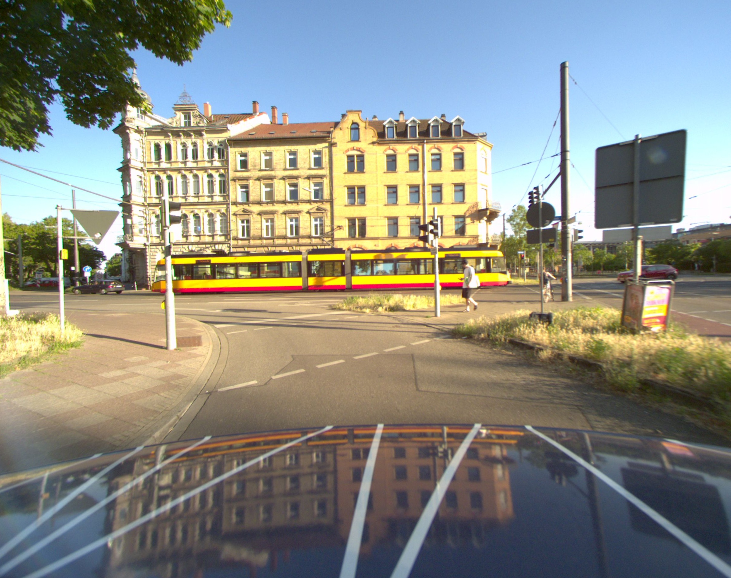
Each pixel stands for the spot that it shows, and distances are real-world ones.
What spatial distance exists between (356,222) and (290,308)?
1834 centimetres

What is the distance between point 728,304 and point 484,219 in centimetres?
2200

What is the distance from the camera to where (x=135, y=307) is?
655 inches

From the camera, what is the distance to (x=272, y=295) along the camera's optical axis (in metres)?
22.7

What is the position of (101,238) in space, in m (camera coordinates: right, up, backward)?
(-5.61, 1.07, -6.44)

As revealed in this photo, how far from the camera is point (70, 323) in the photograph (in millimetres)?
10570

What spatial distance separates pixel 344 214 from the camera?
30.2m

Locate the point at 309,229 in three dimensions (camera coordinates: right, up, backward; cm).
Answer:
(-585, 627, -3065)

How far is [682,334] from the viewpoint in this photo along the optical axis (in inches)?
224

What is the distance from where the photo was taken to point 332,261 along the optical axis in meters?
22.6

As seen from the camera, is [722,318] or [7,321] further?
[7,321]

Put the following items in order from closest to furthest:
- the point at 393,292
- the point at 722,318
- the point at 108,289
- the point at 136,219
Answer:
the point at 722,318
the point at 393,292
the point at 108,289
the point at 136,219

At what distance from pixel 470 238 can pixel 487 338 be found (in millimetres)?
25638

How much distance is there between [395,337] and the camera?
7.13 meters

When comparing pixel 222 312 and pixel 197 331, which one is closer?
pixel 197 331

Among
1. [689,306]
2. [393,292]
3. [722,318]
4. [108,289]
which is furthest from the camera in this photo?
[108,289]

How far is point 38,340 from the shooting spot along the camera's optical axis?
6.72 metres

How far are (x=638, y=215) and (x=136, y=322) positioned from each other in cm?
1434

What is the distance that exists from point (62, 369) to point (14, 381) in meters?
0.64

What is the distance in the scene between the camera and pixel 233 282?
76.6ft

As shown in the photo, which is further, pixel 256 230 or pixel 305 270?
pixel 256 230

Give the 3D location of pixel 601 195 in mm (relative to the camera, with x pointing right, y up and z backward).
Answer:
(4652, 1839, -5345)

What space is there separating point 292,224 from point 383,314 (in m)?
23.3
